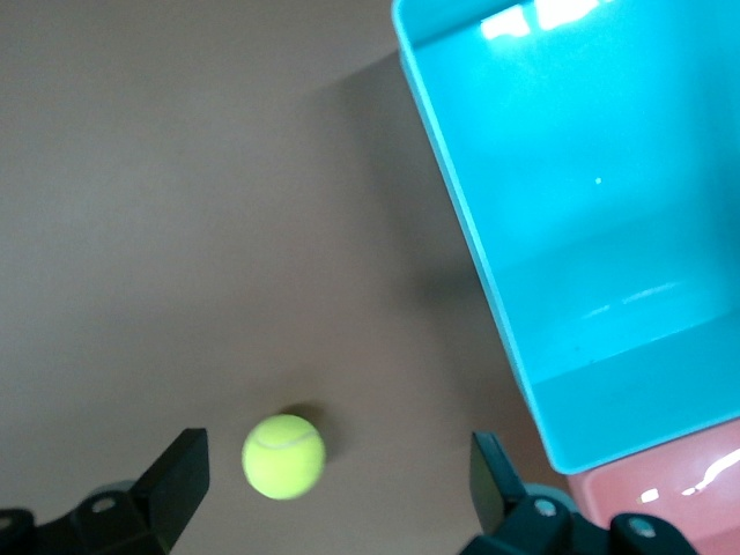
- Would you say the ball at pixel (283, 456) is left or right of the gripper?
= left
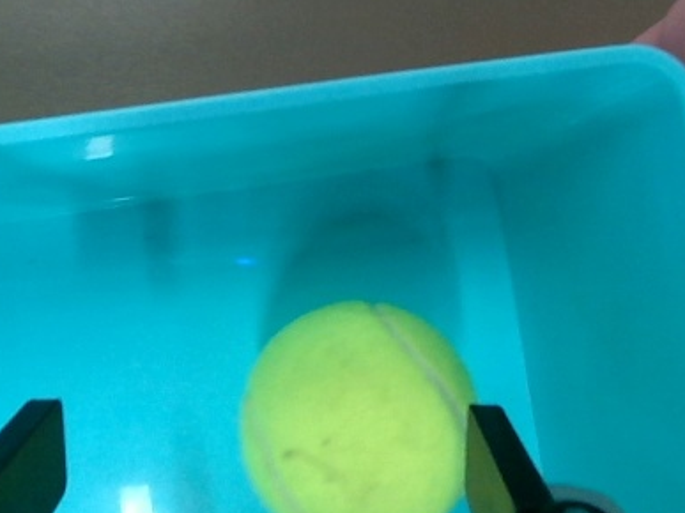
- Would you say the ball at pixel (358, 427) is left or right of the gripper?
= right
